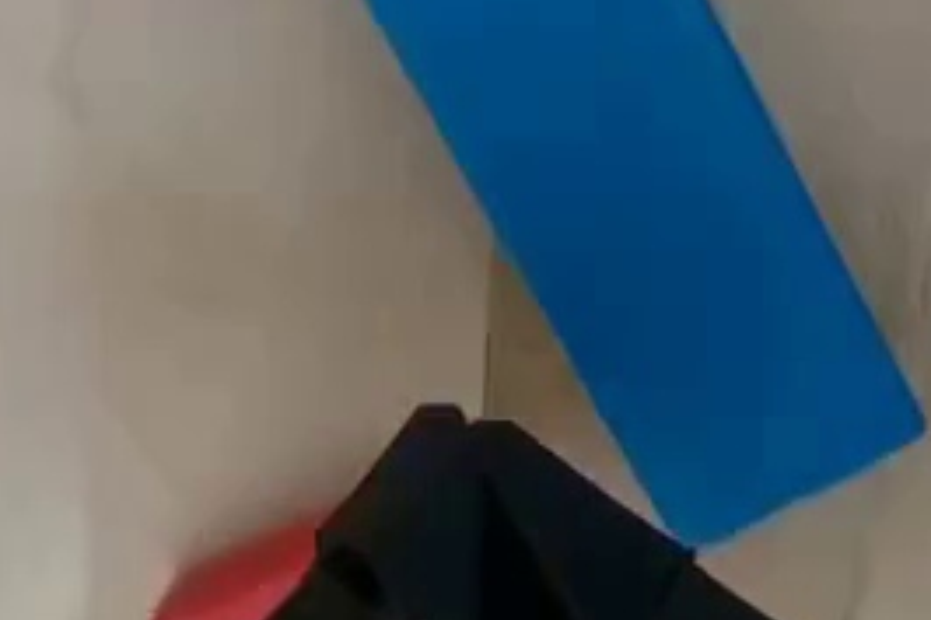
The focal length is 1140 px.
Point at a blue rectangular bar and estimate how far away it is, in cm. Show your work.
Position in the image: (586, 89)
Endpoints: (462, 170), (722, 32)
Apparent size = √((722 − 462)² + (170 − 32)²) = 294 px
Physical size ≈ 2.7 cm
Depth = focal length × physical size ÷ apparent size = 1140 × 2.7 ÷ 294 = 10.5 cm
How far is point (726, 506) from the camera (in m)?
0.111
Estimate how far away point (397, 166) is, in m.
0.126
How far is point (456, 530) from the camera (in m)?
0.079
